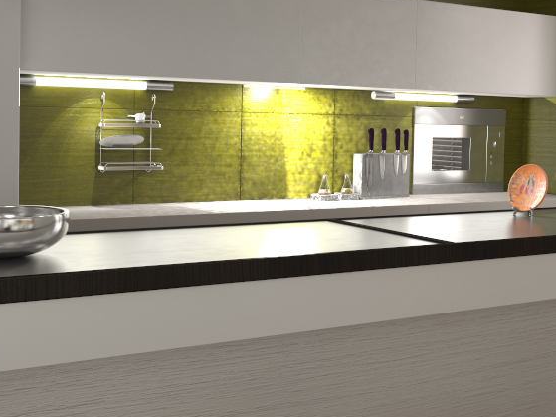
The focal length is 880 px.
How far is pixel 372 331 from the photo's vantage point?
8.56 ft

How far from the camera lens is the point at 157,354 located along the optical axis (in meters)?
2.28

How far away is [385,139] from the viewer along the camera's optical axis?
14.3 ft

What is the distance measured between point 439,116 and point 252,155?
114 cm

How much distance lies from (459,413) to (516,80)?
2.27 metres

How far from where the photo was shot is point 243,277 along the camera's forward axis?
2.14 metres

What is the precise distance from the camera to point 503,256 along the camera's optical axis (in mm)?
2560

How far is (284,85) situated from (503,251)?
1817 millimetres

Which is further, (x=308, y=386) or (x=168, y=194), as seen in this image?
(x=168, y=194)

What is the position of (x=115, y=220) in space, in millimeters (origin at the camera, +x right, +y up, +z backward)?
(-610, -43, -3394)

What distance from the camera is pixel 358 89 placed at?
4.39 metres

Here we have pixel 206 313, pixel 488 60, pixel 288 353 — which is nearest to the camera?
pixel 206 313

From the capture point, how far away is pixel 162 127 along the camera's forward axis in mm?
3943

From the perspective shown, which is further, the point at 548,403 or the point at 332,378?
the point at 548,403

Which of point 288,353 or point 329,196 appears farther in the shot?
point 329,196

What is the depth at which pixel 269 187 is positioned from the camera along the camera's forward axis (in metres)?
4.24

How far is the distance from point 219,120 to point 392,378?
5.87 ft

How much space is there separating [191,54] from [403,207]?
122cm

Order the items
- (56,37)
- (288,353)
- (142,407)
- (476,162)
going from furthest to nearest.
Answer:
(476,162) → (56,37) → (288,353) → (142,407)

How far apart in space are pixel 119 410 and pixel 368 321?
67cm

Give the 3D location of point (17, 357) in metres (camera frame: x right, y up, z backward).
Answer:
(-0.54, -0.31, -1.90)

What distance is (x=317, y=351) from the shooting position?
2.52 meters

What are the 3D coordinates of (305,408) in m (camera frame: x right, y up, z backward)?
(0.08, -0.56, -2.52)
